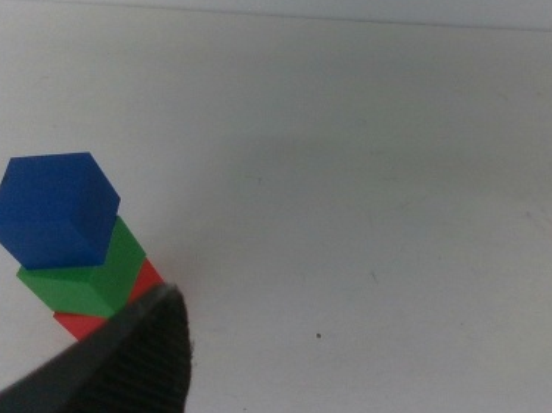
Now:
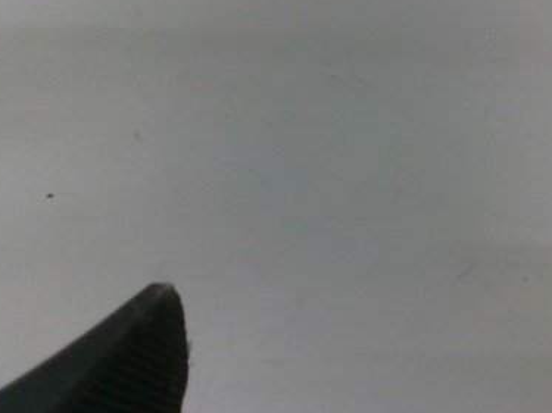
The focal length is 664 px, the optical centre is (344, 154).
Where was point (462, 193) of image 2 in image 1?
out of view
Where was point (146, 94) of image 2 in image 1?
[375, 227]
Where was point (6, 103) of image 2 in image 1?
[272, 229]
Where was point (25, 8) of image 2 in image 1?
[268, 109]
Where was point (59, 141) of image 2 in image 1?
[316, 276]
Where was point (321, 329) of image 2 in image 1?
out of view
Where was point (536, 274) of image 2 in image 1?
out of view
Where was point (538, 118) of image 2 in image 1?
out of view
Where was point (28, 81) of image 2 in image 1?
[284, 204]
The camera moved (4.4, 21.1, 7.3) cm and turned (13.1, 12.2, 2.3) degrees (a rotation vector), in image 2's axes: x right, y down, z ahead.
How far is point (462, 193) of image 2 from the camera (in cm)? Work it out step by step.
Match in image 1: out of view, so can't triangulate
Depth by eye ≈ 34.5 cm
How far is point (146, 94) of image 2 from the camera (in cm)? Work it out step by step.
Match in image 1: (375, 227)
Lens distortion: small
Without the rotation = (375, 227) rotated by (-13.1, -12.2, -2.3) degrees = (236, 392)
Parallax in y = 392 - 94 = 298 px
Pixels from centre = 392 - 154 = 238 px
Depth = (focal length * move down - pixels from centre * move ahead) / parallax = (664 * 21.1 - 238 * 7.3) / 298 = (14010.4 - 1737.4) / 298 = 12273 / 298 = 41.2 cm
